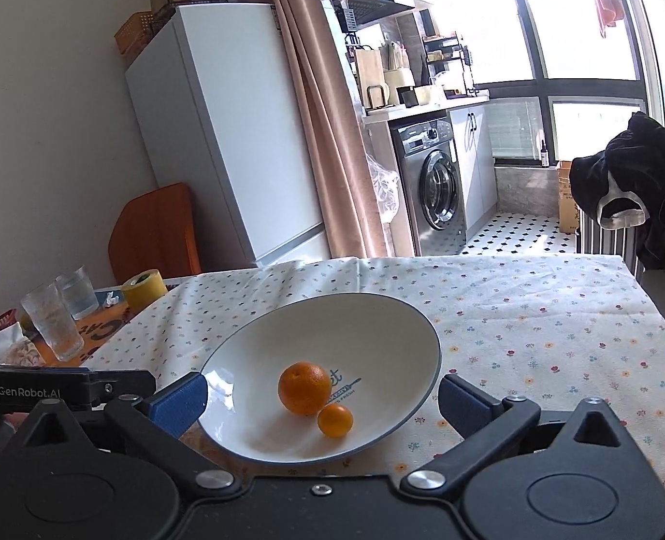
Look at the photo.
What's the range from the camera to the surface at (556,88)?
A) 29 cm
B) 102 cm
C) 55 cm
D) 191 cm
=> D) 191 cm
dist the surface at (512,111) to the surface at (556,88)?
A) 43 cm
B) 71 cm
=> A) 43 cm
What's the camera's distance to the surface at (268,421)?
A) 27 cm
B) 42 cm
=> A) 27 cm
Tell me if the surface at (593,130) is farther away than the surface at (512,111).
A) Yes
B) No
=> B) No
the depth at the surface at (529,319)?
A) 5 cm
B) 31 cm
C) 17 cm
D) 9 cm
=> B) 31 cm
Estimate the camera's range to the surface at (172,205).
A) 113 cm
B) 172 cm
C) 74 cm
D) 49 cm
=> A) 113 cm
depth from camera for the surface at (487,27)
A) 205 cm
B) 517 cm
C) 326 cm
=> A) 205 cm
